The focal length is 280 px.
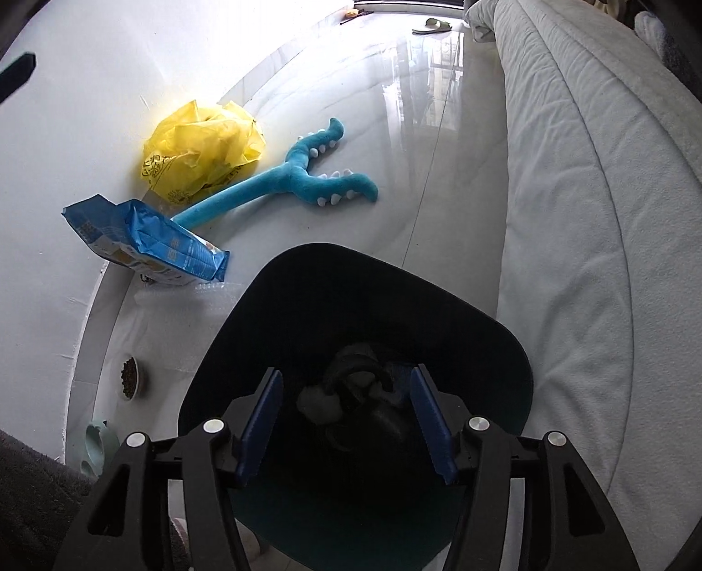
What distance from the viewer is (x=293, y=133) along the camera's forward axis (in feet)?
2.24

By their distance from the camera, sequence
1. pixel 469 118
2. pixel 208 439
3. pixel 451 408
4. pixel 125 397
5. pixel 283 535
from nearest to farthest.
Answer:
pixel 208 439, pixel 451 408, pixel 283 535, pixel 125 397, pixel 469 118

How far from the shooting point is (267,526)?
141mm

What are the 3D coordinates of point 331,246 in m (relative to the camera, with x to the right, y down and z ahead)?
(-0.014, -0.027, 0.198)

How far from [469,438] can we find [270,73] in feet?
4.13

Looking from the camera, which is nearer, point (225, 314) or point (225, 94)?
point (225, 314)

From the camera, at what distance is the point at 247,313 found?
0.663ft

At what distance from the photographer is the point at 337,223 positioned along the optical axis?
54.5 centimetres

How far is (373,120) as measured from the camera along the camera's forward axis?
65.0cm

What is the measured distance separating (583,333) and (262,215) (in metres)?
0.60

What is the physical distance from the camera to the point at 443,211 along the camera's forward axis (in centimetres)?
51.6

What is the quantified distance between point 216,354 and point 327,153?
1.881 ft

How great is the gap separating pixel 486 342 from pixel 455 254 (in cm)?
34.6

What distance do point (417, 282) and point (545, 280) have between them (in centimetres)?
8.7

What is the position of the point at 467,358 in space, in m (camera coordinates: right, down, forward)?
(0.080, 0.049, 0.175)

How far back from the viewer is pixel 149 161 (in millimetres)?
523

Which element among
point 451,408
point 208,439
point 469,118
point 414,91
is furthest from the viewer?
point 414,91

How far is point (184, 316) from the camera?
0.53 metres

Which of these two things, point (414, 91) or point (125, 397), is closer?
point (125, 397)

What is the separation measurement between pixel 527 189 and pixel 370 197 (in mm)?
372

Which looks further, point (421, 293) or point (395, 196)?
point (395, 196)

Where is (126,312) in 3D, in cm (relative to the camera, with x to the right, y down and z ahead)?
(-60.4, 6.4, 57.4)

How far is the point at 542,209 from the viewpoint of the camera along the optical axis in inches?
6.69
